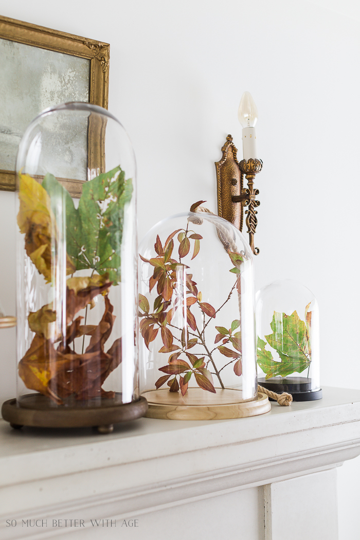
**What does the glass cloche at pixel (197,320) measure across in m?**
around 0.185 meters

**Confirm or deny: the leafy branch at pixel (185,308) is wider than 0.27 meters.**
no

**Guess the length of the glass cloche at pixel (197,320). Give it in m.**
around 0.335 meters

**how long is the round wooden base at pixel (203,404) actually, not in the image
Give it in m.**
around 0.183 meters

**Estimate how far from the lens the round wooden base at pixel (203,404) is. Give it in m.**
around 0.929 meters

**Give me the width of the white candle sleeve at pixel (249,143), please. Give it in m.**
around 0.027 meters

